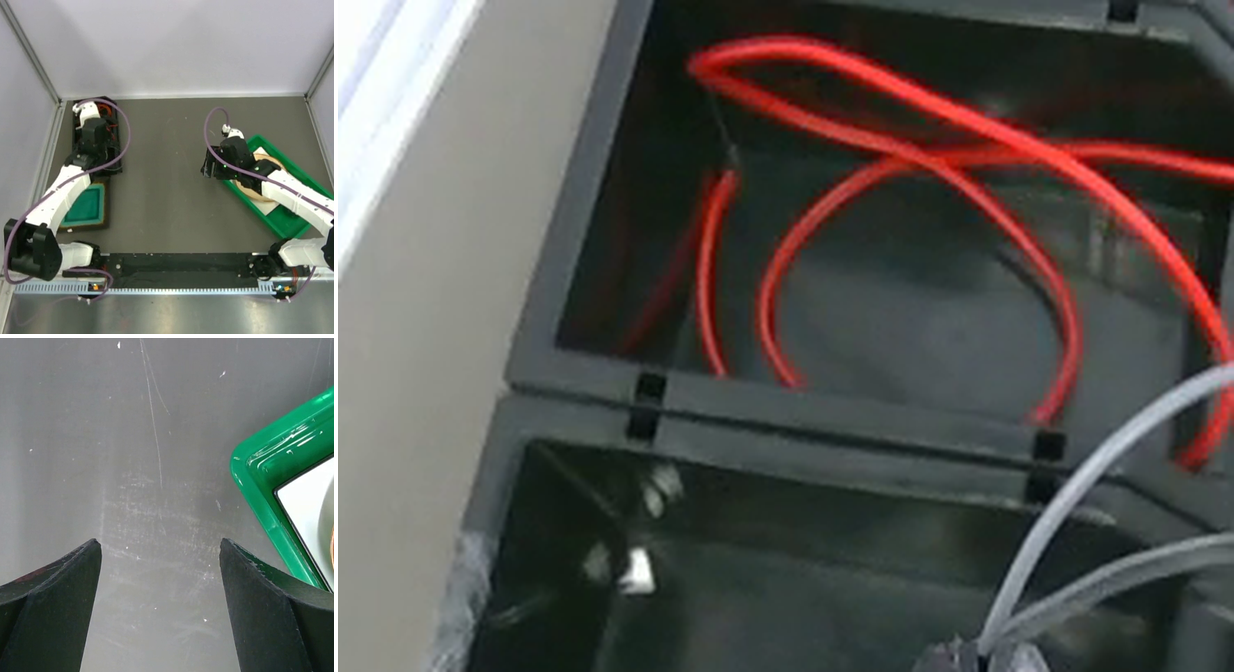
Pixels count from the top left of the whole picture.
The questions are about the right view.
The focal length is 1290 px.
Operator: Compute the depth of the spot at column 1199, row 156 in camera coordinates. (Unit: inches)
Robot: 13.5 in
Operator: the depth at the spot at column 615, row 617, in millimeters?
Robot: 352 mm
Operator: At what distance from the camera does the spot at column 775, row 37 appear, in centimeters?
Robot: 34.5 cm
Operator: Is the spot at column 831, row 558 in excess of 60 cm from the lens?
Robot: no
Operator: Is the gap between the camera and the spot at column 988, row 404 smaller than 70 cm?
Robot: yes
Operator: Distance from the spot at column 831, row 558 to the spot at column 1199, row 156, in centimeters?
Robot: 14.7 cm
